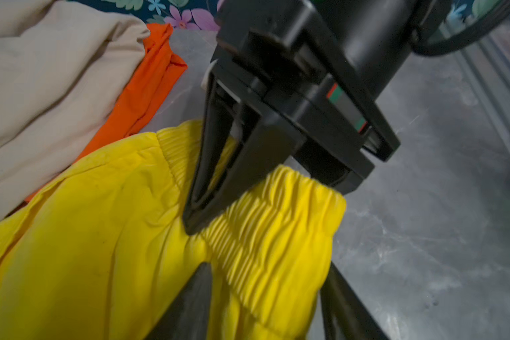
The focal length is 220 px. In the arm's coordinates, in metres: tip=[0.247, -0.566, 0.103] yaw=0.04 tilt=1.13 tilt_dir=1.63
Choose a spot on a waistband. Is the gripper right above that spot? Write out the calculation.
Waistband: at (271, 221)
Where the gripper would land: (265, 275)
Gap right in the picture ~ 0.003 m
Gap up in the picture ~ 0.016 m
Picture right, in the arm's axes = (cos(yaw), sin(yaw)) = (cos(0.04), sin(0.04)) = (0.999, 0.040)
Picture up, in the arm's axes = (-sin(yaw), cos(yaw)) = (-0.040, 0.999)
Move = gap right * picture right + gap up * picture up = 0.003 * (0.999, 0.040) + 0.016 * (-0.040, 0.999) = (0.002, 0.016) m
Target = tip + move = (0.247, -0.566) + (0.002, 0.016) = (0.249, -0.550) m
Distance to move = sqrt(0.002**2 + 0.016**2) = 0.016 m
Lined up (within 0.02 m)? 0.016 < 0.02, so yes
